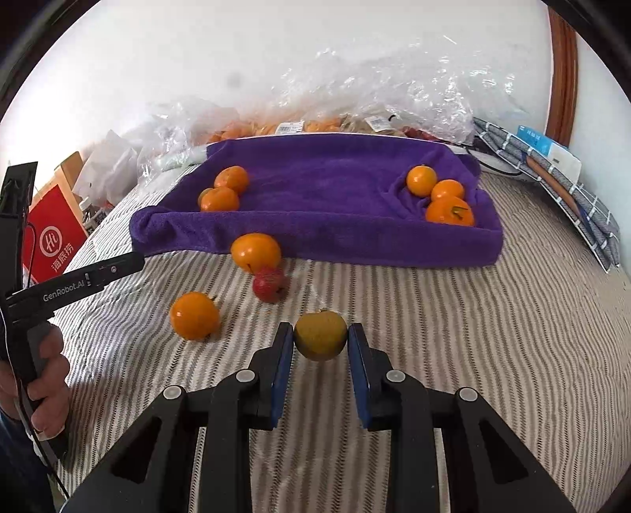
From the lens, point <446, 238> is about 15.5cm away.
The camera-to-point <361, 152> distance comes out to 30.3cm.
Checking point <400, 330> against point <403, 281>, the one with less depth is point <400, 330>.
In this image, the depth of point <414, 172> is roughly 22.4cm.
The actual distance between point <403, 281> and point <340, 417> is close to 10.3cm.
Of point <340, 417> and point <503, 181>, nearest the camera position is point <340, 417>.
